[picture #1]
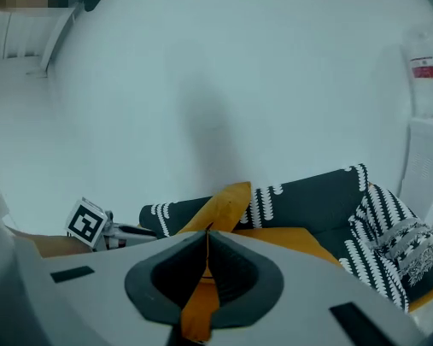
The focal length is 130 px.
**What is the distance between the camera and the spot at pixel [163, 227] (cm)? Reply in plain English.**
89.8 centimetres from the camera.

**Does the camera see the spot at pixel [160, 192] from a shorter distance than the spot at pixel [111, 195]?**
Yes

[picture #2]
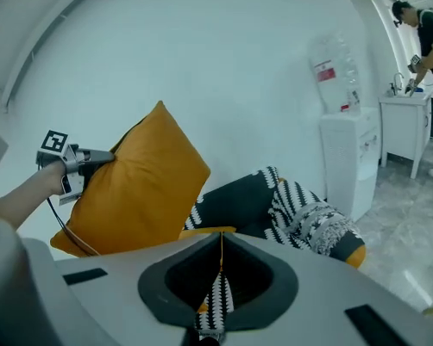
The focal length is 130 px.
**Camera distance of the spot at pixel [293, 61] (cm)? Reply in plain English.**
61.0 centimetres or so.

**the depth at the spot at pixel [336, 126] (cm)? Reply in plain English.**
59.5 centimetres, roughly.

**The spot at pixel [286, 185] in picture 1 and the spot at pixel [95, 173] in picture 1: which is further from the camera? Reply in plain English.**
My answer is the spot at pixel [95, 173] in picture 1.

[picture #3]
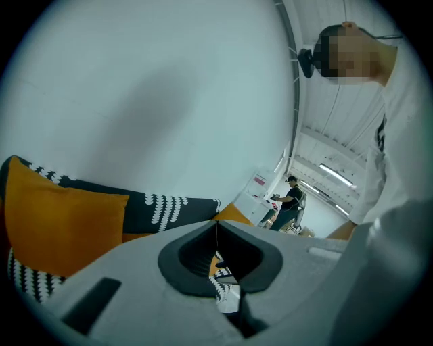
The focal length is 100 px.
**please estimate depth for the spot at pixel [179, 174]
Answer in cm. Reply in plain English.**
61.4 centimetres or so.

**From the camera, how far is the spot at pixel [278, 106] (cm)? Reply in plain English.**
It's roughly 110.7 centimetres from the lens.

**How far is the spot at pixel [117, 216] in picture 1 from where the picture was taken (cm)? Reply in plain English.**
It's 116.5 centimetres away.

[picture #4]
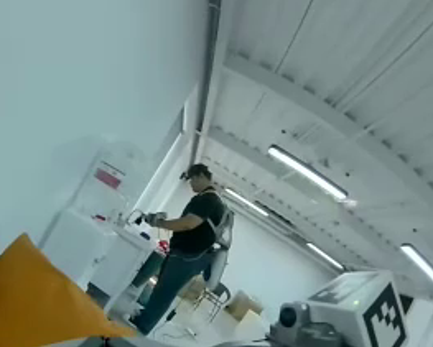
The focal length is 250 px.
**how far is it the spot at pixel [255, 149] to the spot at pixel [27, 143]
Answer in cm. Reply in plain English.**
~431.1 centimetres

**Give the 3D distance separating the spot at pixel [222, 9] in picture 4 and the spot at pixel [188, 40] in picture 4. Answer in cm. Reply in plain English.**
Looks like 40.6 centimetres.

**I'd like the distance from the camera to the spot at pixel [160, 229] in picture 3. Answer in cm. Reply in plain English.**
Roughly 56.4 centimetres.

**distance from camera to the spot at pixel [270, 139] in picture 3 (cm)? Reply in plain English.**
It's 141.2 centimetres away.

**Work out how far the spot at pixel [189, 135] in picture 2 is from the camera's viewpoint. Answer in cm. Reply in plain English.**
75.5 centimetres, roughly.

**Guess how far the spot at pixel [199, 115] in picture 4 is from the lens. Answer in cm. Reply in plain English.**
About 425.6 centimetres.

